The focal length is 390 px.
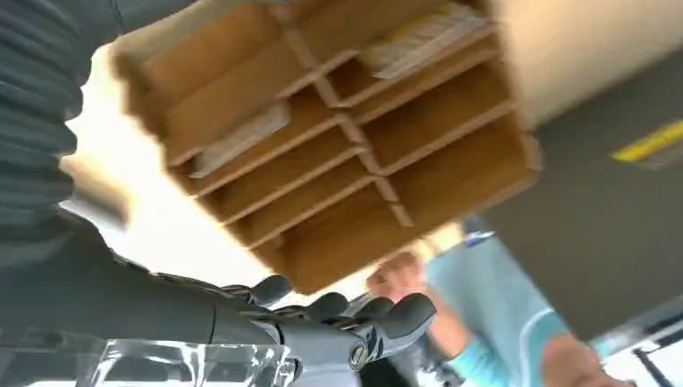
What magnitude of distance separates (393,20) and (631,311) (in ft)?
0.863

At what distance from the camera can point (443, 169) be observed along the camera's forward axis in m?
0.299

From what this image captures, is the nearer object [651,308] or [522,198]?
[651,308]

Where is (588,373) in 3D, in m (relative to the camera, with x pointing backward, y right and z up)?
(-0.727, 0.467, -0.339)

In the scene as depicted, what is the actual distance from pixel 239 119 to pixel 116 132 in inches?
5.02

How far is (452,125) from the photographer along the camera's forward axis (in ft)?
0.824

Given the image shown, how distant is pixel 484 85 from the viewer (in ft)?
0.835

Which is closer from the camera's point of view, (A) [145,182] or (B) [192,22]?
(B) [192,22]

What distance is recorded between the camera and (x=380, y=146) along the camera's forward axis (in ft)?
0.872

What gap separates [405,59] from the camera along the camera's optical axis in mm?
199

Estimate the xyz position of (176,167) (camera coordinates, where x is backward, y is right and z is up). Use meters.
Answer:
(-0.234, -0.099, 0.016)

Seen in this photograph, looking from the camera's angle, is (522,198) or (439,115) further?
(522,198)

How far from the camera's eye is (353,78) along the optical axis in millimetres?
236

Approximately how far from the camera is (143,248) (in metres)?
0.392

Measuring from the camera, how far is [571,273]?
31.4cm

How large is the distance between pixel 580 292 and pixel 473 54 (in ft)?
0.676

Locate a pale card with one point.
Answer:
[238,138]

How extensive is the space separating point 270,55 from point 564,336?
83.5 centimetres
